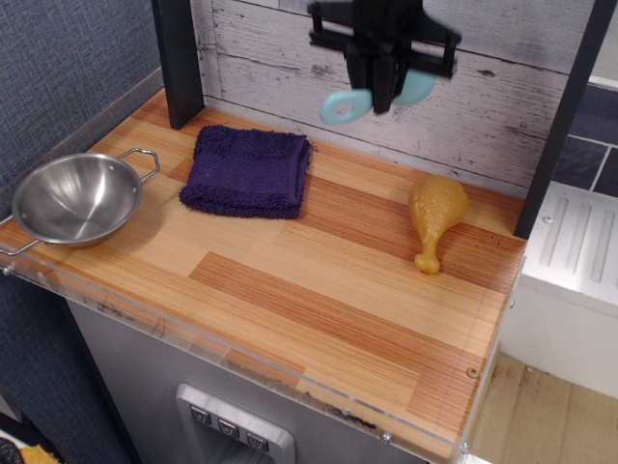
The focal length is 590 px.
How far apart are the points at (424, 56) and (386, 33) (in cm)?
3.0
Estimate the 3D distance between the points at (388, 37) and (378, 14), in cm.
1.6
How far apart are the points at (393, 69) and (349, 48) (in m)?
0.032
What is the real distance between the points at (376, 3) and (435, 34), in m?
0.041
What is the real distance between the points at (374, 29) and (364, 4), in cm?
1.7
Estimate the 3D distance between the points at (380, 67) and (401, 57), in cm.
1.5
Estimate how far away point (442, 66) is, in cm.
36.4
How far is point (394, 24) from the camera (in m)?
0.353
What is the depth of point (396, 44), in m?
0.369
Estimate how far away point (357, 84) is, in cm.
39.9
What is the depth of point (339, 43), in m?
0.391
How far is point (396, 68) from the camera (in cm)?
37.2
